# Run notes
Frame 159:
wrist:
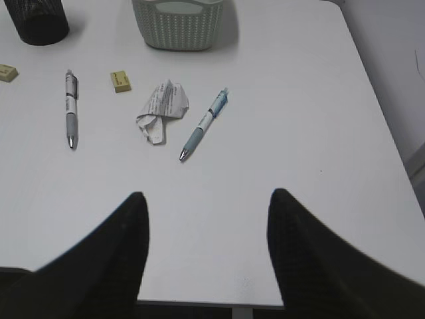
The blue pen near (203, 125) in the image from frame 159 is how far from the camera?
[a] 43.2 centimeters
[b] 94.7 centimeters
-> a
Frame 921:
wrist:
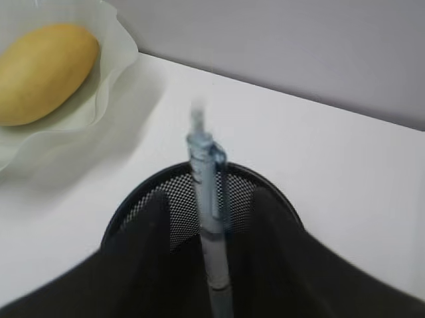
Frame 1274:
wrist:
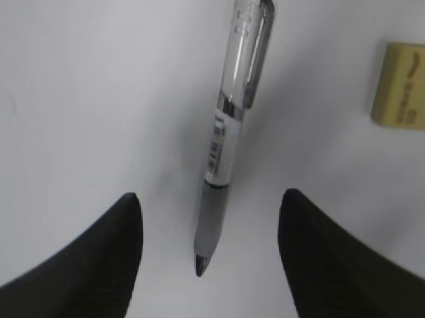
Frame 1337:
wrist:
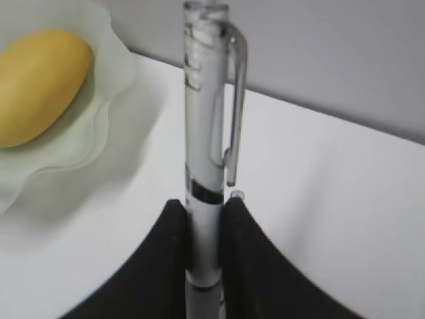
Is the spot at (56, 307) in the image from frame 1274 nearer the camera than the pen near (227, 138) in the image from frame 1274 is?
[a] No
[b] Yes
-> b
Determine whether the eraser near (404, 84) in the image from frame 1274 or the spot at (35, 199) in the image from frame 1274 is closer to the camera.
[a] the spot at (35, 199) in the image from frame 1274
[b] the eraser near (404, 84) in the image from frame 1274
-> b
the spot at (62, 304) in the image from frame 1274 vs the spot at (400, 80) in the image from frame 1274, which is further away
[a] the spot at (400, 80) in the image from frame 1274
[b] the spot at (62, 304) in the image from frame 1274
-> a
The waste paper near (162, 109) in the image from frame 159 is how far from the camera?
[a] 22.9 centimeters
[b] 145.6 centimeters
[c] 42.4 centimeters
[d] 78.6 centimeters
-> c
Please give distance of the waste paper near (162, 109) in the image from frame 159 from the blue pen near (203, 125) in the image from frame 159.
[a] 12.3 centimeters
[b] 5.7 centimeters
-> b
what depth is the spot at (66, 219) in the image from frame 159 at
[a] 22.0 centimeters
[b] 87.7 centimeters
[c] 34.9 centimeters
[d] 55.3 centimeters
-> c
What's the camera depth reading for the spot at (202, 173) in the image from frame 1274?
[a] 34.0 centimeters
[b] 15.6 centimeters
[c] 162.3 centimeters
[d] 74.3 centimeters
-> b
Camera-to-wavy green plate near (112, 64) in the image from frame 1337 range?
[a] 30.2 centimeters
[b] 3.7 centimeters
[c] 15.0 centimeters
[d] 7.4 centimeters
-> a
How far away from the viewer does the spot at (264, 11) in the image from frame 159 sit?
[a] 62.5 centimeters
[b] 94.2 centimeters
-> a
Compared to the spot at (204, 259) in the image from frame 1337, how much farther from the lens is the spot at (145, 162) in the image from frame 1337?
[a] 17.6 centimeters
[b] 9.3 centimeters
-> a
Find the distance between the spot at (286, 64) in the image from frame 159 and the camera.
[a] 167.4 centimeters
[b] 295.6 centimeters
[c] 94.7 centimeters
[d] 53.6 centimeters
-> d
